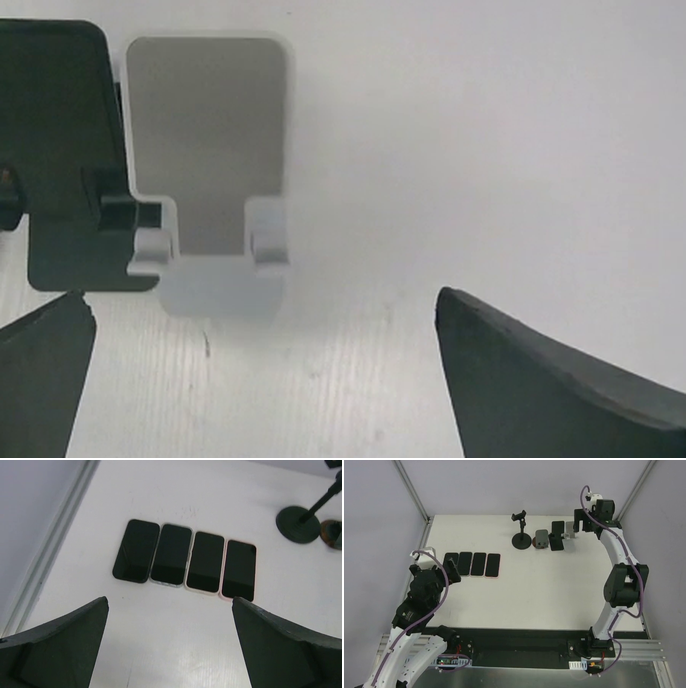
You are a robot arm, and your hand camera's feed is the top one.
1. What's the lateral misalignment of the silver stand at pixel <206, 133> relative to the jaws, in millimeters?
Left: 23 millimeters
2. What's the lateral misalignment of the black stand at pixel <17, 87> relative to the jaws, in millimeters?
Left: 94 millimeters
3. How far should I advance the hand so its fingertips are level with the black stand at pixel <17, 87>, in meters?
0.104 meters
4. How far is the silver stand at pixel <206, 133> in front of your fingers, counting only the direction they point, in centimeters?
9.3 centimeters
